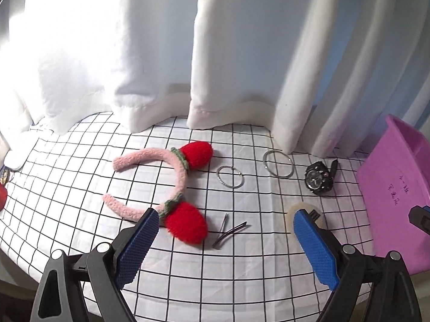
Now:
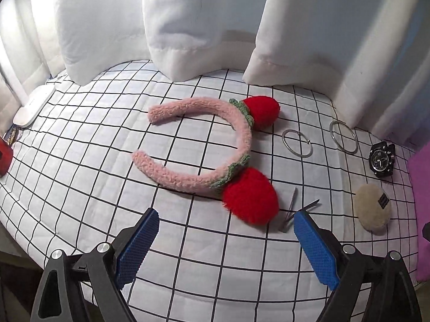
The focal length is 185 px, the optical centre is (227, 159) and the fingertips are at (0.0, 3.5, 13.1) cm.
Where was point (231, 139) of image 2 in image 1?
[174, 180]
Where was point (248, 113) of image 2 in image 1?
[184, 159]
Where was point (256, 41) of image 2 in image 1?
[191, 94]
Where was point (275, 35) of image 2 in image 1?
[202, 89]
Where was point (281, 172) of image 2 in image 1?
[214, 202]
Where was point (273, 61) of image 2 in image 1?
[206, 109]
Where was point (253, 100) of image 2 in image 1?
[189, 146]
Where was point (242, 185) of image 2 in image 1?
[177, 216]
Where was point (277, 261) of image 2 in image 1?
[213, 272]
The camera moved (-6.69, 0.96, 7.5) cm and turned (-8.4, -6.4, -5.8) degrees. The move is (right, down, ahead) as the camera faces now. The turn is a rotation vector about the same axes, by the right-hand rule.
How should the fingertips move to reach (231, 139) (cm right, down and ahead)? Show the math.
Match in image 1: (174, 180)
Lens distortion: too large to triangulate
Depth by eye ≈ 26.6 cm
Right of the camera = (x - centre x) · depth / focal length = (231 - 227) · 26.6 / 185 = 0.6 cm
Down from the camera = (y - centre y) · depth / focal length = (139 - 159) · 26.6 / 185 = -2.9 cm
Offset = (right, down, depth) - fingertips = (0.6, -2.9, 26.6) - (0.0, 3.5, 13.1) = (0.6, -6.4, 13.5) cm
Between the fingers? no
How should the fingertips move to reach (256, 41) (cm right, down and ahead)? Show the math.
Match in image 1: (191, 94)
Lens distortion: too large to triangulate
Depth by eye ≈ 25.9 cm
Right of the camera ≈ 4.8 cm
Down from the camera ≈ -19.6 cm
Offset = (right, down, depth) - fingertips = (4.8, -19.6, 25.9) - (0.0, 3.5, 13.1) = (4.8, -23.1, 12.8) cm
Between the fingers? no
